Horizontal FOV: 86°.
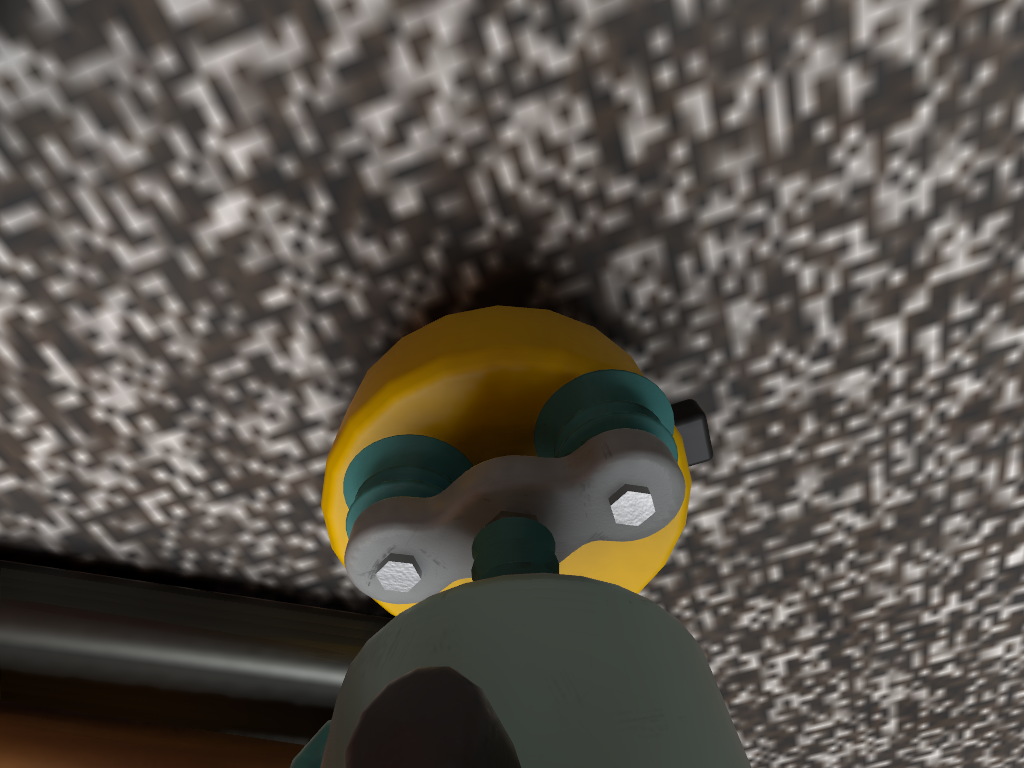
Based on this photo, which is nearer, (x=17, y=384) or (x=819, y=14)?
(x=819, y=14)

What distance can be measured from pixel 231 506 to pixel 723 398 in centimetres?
17.9

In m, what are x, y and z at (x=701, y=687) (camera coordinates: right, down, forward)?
(0.021, 0.034, 0.061)

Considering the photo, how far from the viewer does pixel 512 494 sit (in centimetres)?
10.4

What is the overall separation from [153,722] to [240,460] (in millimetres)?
108

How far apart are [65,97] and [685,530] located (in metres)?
0.24

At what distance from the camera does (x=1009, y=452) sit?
207mm

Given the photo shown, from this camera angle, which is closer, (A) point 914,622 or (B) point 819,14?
(B) point 819,14

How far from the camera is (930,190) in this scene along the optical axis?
161 millimetres

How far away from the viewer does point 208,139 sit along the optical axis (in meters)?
0.14

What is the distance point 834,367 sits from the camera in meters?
0.19

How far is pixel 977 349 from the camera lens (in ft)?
0.61

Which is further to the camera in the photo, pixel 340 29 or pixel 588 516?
pixel 340 29

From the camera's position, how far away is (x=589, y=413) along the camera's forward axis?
0.12 m

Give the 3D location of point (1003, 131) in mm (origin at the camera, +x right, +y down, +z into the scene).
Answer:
(139, -71, 154)

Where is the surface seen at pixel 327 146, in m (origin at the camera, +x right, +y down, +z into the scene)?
(-0.049, -0.063, 0.146)

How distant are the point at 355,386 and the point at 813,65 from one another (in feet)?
0.52

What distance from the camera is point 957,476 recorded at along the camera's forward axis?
0.692ft

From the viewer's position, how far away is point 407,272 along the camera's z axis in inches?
6.42

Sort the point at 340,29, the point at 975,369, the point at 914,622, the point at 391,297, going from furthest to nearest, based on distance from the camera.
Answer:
the point at 914,622
the point at 975,369
the point at 391,297
the point at 340,29

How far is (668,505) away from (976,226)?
145mm

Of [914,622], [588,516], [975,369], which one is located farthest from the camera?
[914,622]

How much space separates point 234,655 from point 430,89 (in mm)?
196
